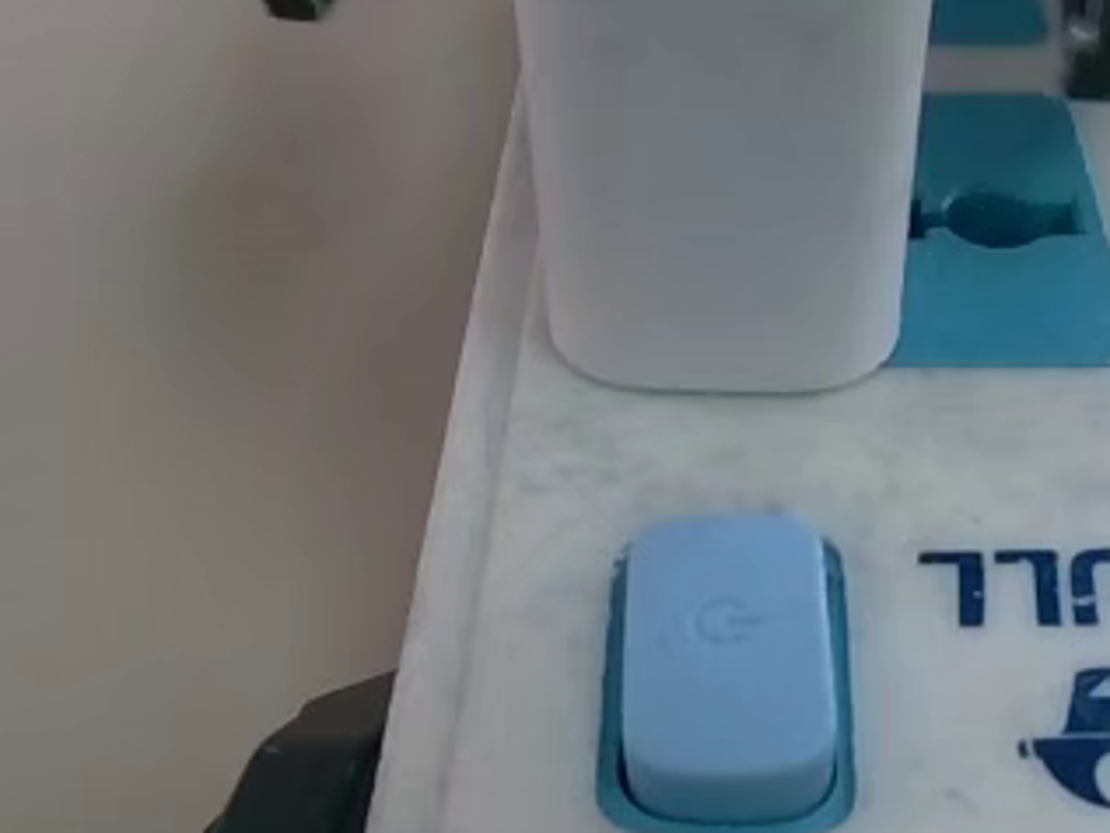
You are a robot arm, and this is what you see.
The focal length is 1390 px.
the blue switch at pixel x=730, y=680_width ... 1.1 centimeters
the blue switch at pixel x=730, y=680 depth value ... 7.3 centimeters
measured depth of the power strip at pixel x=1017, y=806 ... 7.1 centimeters
